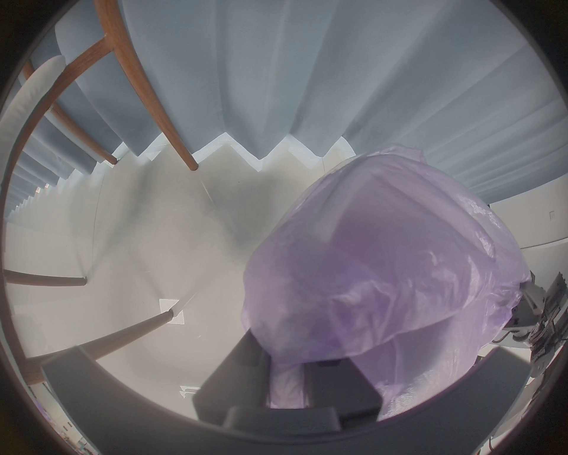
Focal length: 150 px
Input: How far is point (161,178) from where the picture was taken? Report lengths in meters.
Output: 0.373 m.
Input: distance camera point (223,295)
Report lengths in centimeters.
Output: 36.2 cm.
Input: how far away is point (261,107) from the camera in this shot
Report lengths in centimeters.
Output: 24.4 cm.
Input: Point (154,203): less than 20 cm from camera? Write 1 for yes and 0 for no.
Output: 0
